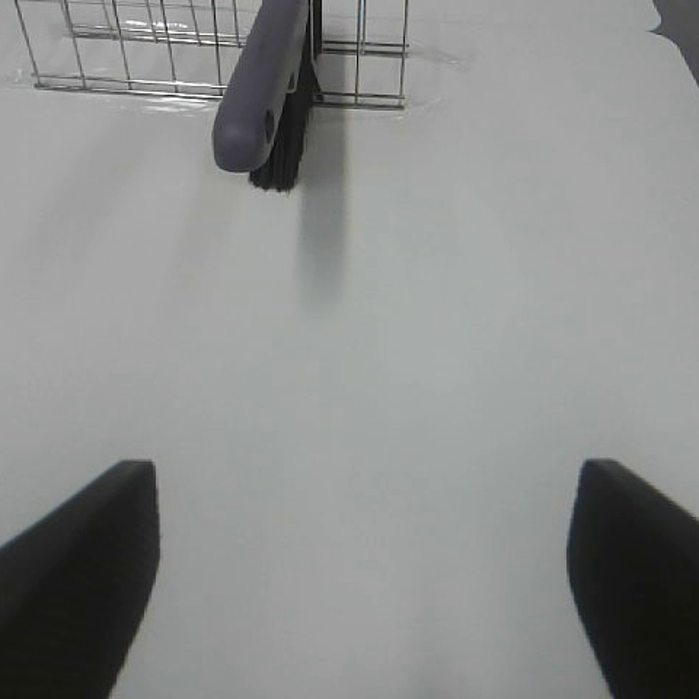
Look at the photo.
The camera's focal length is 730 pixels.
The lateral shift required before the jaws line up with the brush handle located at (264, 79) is 48 millimeters to the left.
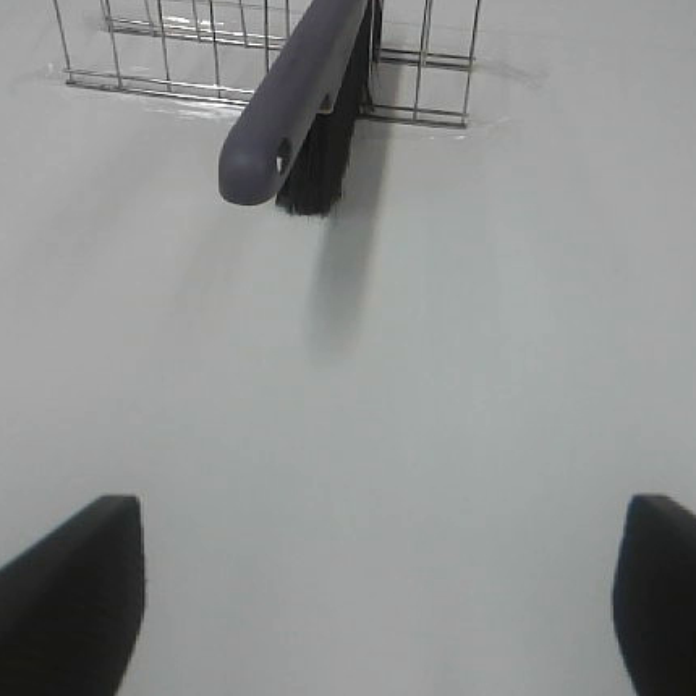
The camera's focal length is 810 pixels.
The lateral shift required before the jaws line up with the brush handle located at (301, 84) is 33 millimeters to the left.
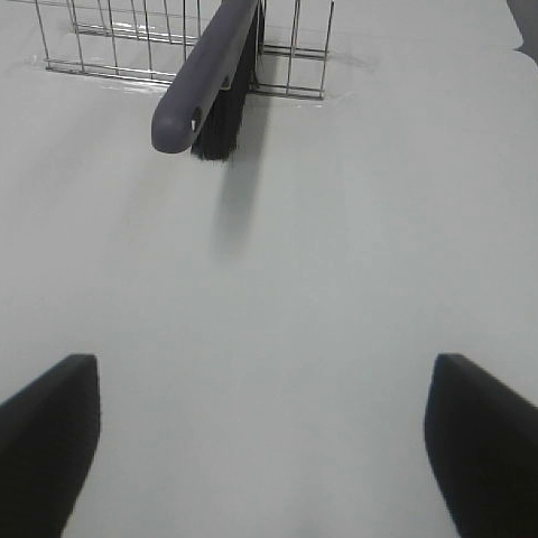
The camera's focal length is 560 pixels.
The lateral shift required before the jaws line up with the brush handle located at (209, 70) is 33 millimeters to the left.
